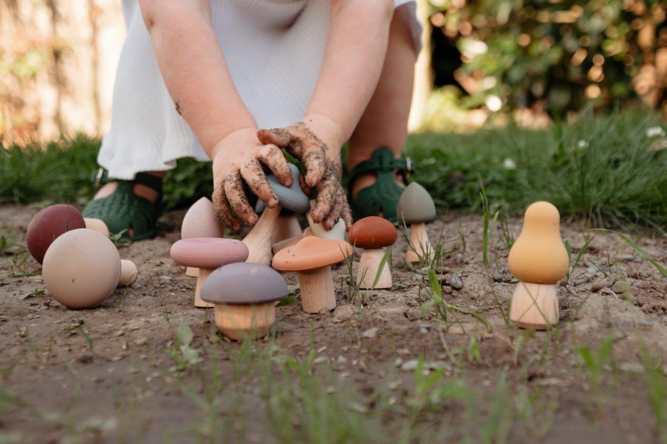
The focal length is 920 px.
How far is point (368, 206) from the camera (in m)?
0.923
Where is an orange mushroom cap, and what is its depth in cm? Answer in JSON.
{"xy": [311, 254], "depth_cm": 64.0}
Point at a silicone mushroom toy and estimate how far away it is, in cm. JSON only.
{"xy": [537, 267], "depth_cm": 60.1}
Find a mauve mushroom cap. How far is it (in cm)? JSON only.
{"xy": [243, 285], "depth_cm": 58.7}
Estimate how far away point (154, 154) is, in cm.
91.6
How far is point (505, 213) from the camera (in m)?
0.944
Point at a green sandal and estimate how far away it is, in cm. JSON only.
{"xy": [127, 206], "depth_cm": 91.5}
